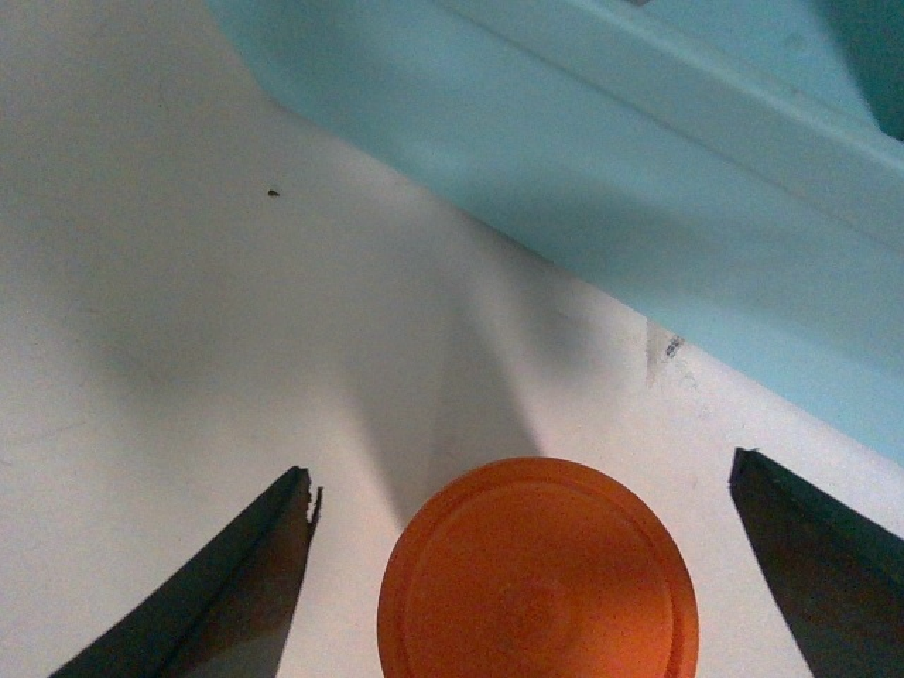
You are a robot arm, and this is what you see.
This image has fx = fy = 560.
the blue box at (634, 185) distance along gripper axis: 3.8 cm
finger alignment to the orange cylinder at (537, 572): 0.5 cm right, 0.1 cm down
the blue box at (634, 185) sideways distance from gripper: 2.9 cm right
